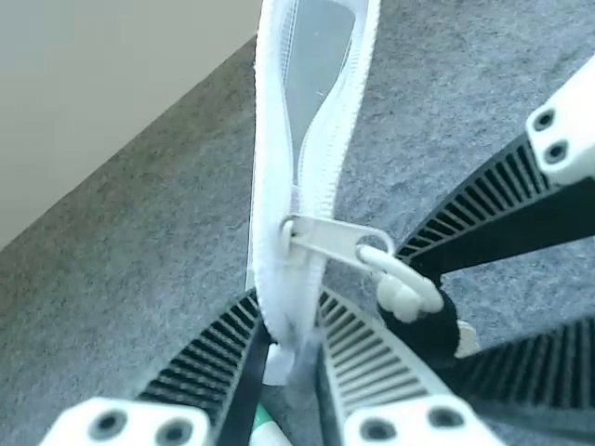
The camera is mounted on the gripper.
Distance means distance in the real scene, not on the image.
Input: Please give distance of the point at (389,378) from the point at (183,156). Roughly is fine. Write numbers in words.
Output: forty centimetres
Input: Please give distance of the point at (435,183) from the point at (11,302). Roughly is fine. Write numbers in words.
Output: forty-three centimetres
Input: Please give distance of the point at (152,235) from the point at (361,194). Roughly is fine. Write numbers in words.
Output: twenty centimetres
